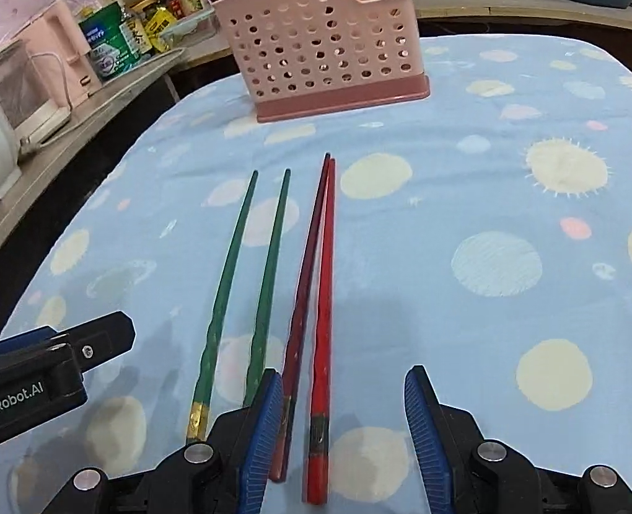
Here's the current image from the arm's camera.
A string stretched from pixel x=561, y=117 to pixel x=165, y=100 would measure 70 cm.
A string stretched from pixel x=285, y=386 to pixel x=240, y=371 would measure 3 cm.
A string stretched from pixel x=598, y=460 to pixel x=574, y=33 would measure 71 cm.
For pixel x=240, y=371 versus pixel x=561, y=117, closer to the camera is pixel x=240, y=371.
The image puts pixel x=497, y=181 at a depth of 23 cm.
